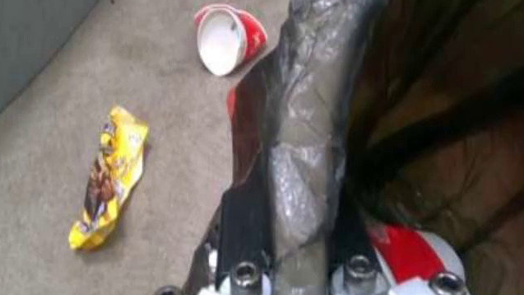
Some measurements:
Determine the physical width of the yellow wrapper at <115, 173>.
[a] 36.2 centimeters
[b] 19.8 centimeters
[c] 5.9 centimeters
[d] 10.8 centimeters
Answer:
c
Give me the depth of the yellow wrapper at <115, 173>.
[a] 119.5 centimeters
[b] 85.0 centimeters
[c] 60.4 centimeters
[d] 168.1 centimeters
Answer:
c
